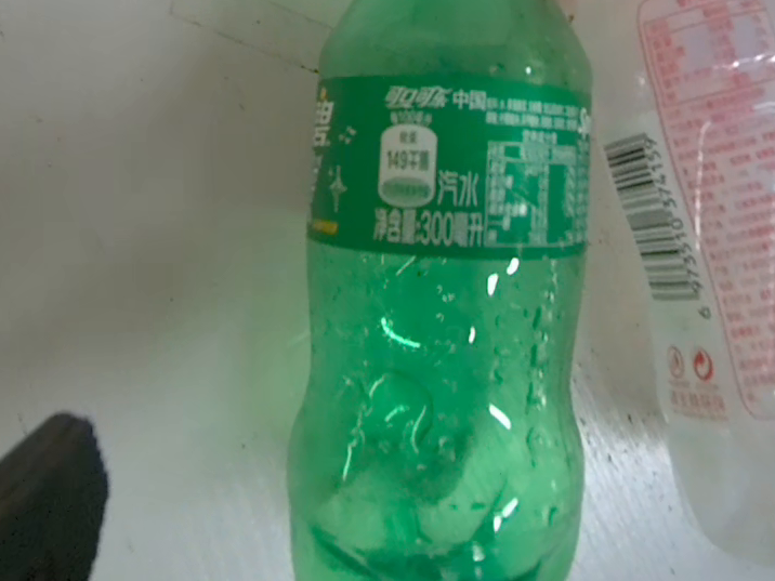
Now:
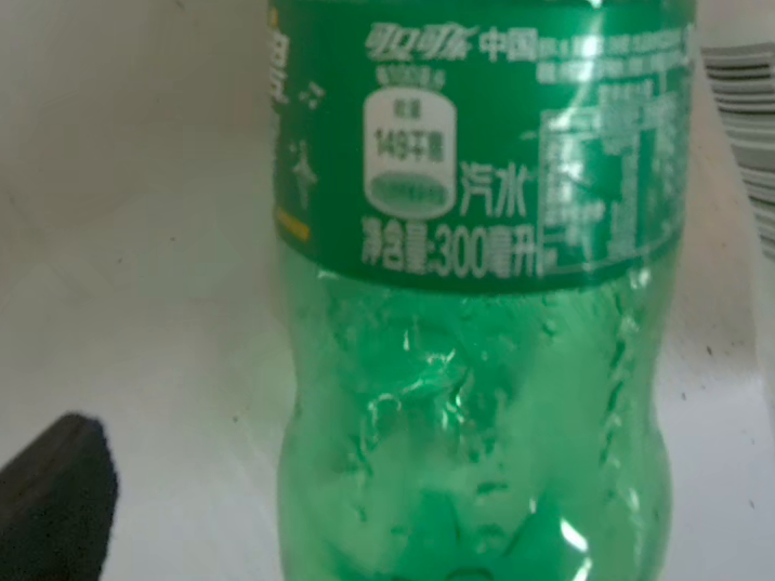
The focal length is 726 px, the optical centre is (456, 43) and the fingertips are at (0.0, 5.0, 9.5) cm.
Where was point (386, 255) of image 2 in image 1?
[389, 232]
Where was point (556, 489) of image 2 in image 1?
[495, 421]
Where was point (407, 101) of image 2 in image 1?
[408, 132]
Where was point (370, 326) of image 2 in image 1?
[375, 284]
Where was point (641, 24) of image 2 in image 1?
[550, 97]
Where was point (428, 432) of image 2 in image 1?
[408, 362]
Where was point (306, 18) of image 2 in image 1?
[347, 88]
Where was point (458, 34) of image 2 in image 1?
[440, 92]
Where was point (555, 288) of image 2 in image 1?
[496, 257]
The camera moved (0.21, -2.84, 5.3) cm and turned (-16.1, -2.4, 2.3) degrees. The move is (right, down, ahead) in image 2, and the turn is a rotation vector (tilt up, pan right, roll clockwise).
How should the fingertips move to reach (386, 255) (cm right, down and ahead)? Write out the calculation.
In image 1: (389, 232)
Lens distortion: small
Corrected for the turn = (389, 232) rotated by (16.1, 2.4, -2.3) degrees = (425, 26)
Disparity in y = 26 − 255 = -229 px
Pixels from centre = 26 − 43 = -17 px
Depth = (focal length × move down − pixels from centre × move ahead) ÷ disparity = (726 × (-2.84) − (-17) × 5.3) ÷ (-229) = (-2061.84 − (-90.1)) ÷ (-229) = -1971.74 ÷ (-229) = 8.6 cm
Right of the camera = (x − centre x) × depth ÷ focal length = (386 − 456) × 8.6 ÷ 726 = -0.8 cm
Down from the camera = (y − centre y) × depth ÷ focal length = (255 − 43) × 8.6 ÷ 726 = 2.5 cm
From the fingertips = (right, down, depth) − fingertips = (-0.8, 2.5, 8.6) − (0.0, 5.0, 9.5) = (-0.8, -2.5, -0.9) cm
Between the fingers? no
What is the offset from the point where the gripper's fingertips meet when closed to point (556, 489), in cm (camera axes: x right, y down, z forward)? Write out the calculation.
In image 1: (495, 421)
Lens distortion: small
Corrected for the turn = (495, 421) rotated by (16.1, 2.4, -2.3) degrees = (530, 188)
Disparity in y = 188 − 489 = -301 px
Pixels from centre = 188 − 43 = 145 px
Depth = (focal length × move down − pixels from centre × move ahead) ÷ disparity = (726 × (-2.84) − 145 × 5.3) ÷ (-301) = (-2061.84 − 768.5) ÷ (-301) = -2830.34 ÷ (-301) = 9.4 cm
Right of the camera ≈ 1.3 cm
Down from the camera ≈ 5.4 cm
From the fingertips = (right, down, depth) − fingertips = (1.3, 5.4, 9.4) − (0.0, 5.0, 9.5) = (1.3, 0.4, -0.1) cm
Between the fingers? yes
